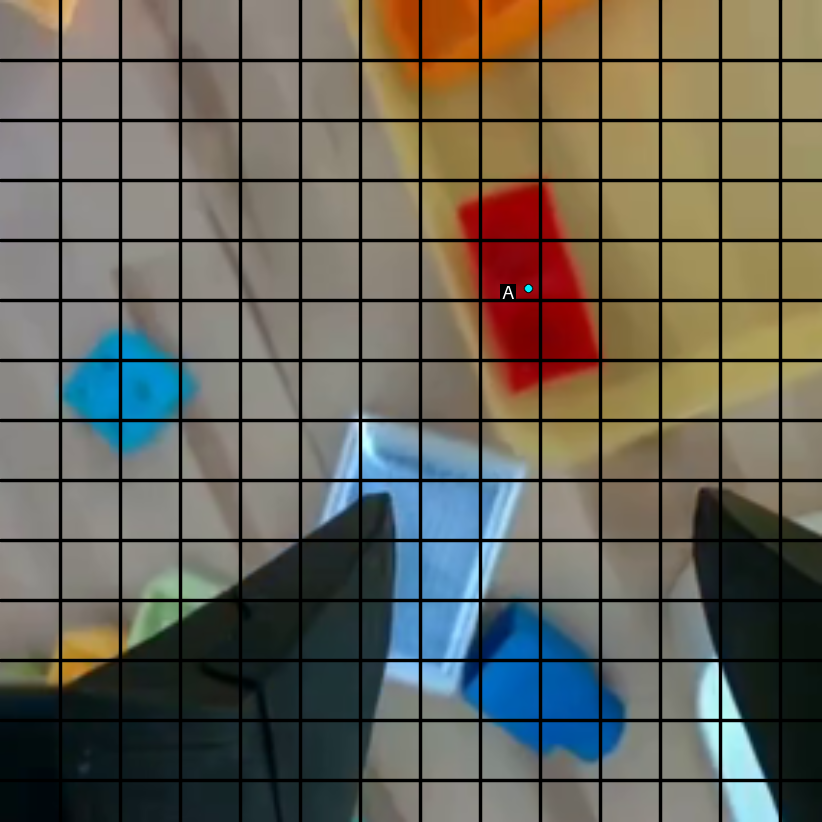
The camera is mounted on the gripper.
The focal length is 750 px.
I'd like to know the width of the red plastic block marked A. 3.1 cm
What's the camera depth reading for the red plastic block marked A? 24.0 cm
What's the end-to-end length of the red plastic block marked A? 6.2 cm
